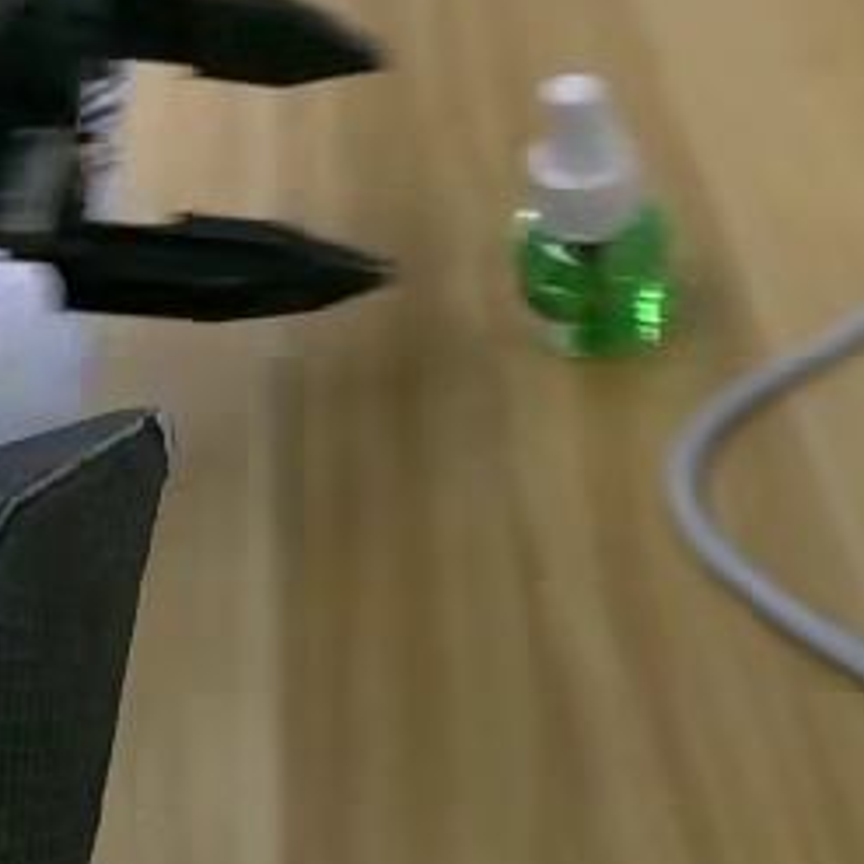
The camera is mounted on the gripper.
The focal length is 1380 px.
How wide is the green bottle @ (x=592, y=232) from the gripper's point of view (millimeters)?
40 mm
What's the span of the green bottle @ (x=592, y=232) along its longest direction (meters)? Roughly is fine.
0.07 m
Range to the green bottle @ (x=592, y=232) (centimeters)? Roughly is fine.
34 cm
